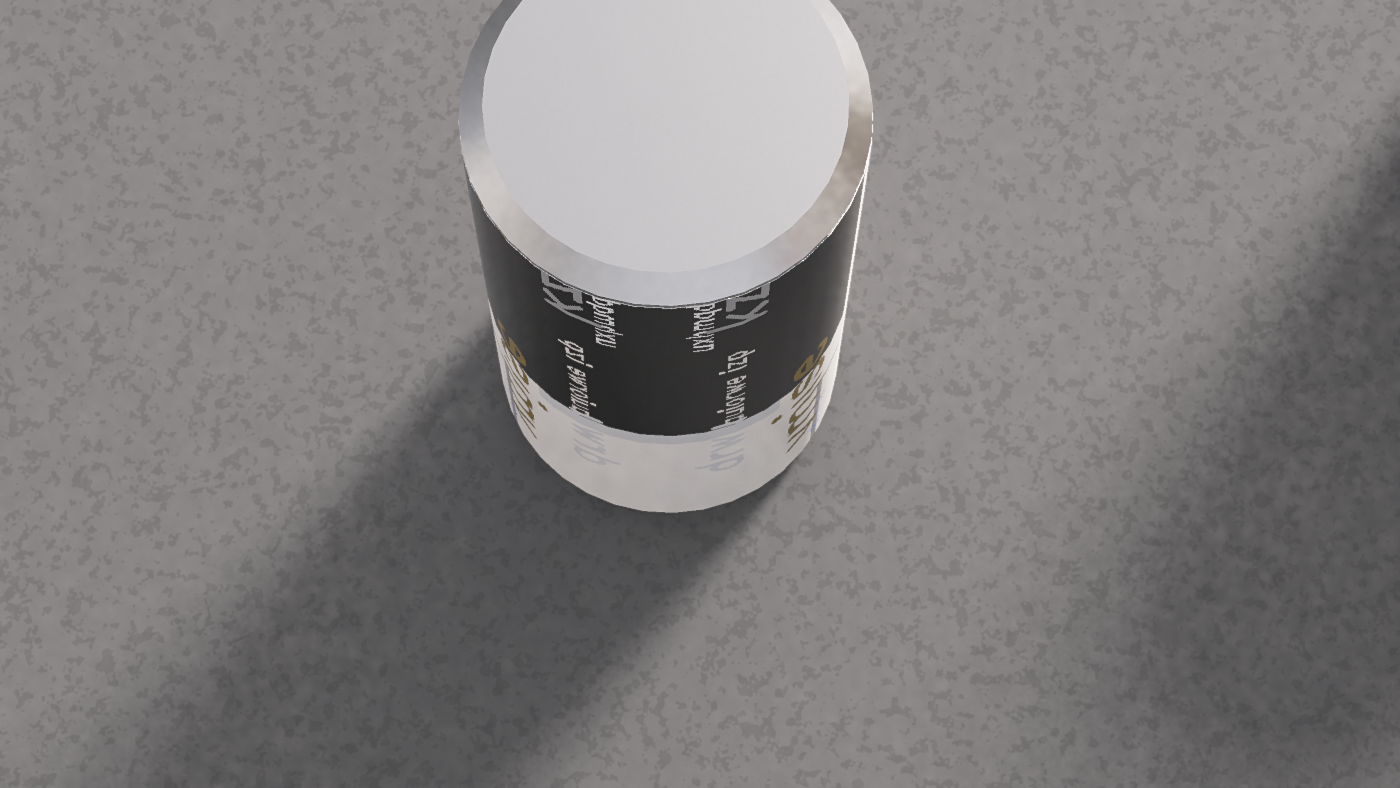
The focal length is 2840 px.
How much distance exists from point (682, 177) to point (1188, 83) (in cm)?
17.6

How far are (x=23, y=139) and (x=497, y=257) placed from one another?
160 millimetres

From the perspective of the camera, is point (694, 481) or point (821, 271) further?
point (694, 481)

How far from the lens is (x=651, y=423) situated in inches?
19.59

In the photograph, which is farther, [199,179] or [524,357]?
[199,179]

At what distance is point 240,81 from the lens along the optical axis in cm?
58.4

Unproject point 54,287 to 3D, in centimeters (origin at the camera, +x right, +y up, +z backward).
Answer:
(-12.9, 2.1, -56.9)

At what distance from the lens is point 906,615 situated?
0.548 meters

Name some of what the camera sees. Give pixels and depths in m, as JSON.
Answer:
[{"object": "can", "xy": [667, 233], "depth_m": 0.442}]

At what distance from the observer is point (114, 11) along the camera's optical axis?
588 mm

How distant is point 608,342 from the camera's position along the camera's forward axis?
0.462m

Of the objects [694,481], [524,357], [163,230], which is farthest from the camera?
[163,230]

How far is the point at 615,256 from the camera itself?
0.440 meters

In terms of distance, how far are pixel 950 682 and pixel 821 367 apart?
71 mm

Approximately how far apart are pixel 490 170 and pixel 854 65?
6.0 cm

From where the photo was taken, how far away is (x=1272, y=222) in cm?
57.5

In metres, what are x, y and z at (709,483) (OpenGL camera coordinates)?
(0.002, -0.017, -0.534)

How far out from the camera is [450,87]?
583mm
